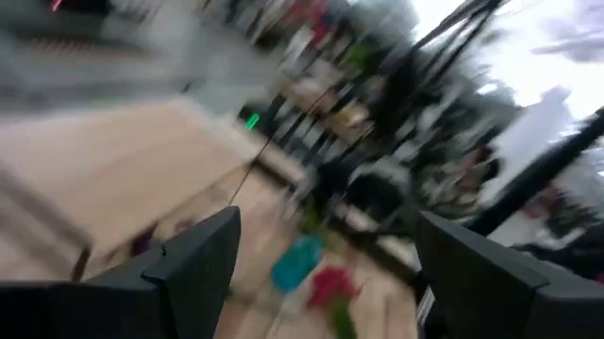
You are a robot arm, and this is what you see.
Please, the length of the blue vase?
Answer:
0.120 meters
How wide is the blue vase from the gripper's point of view?
Answer:
0.057 meters
